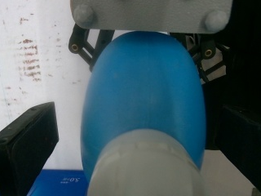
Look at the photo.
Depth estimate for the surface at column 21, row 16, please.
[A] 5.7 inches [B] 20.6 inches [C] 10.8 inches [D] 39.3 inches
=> C
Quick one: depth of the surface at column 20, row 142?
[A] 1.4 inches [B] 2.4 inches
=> B
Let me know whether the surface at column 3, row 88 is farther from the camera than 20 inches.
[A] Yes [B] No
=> B
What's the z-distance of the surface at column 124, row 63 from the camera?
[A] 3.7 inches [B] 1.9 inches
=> A
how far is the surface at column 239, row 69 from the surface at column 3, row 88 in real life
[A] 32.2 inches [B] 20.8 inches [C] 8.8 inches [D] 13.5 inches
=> B
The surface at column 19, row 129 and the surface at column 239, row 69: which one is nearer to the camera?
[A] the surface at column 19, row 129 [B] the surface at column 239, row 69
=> A
